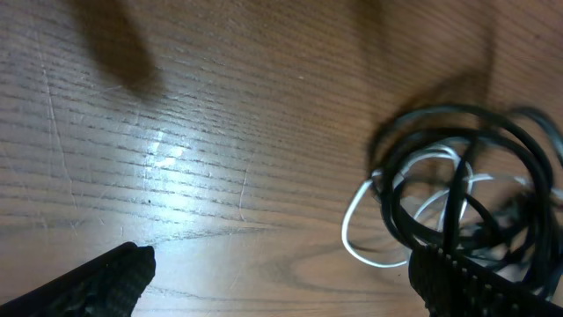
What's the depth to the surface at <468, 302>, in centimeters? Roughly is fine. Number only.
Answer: 7
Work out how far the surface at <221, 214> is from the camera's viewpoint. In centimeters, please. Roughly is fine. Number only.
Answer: 17
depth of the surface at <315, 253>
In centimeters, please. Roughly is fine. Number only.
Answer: 22
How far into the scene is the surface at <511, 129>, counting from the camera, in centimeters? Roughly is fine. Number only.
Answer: 21
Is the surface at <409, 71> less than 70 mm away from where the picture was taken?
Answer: nope
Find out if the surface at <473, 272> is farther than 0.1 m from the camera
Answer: nope
